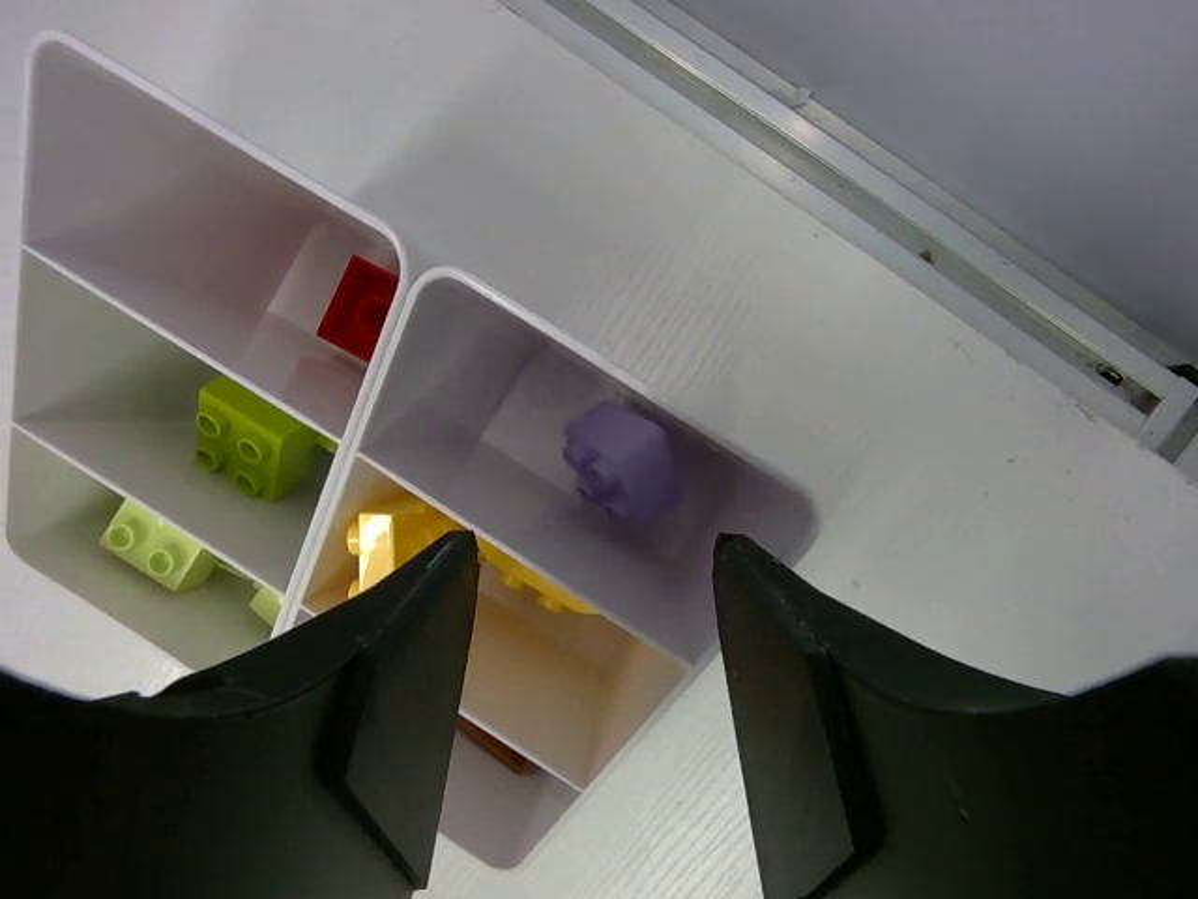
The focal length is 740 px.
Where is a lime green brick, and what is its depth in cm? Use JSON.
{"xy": [139, 538], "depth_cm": 24.2}
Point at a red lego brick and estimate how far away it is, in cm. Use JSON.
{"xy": [350, 326], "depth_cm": 26.2}
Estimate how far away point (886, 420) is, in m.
0.271
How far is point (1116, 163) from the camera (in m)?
0.231
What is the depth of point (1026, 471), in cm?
26.8
